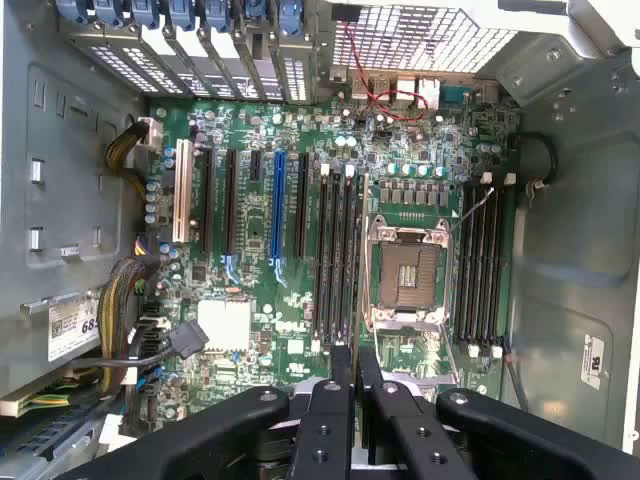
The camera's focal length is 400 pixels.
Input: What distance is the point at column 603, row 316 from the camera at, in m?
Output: 0.237 metres
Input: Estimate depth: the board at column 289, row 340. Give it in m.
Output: 0.344 metres
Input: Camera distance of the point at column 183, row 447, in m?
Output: 0.079 metres
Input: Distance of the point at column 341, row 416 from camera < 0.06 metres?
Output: no
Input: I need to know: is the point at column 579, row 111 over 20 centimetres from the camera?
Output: yes
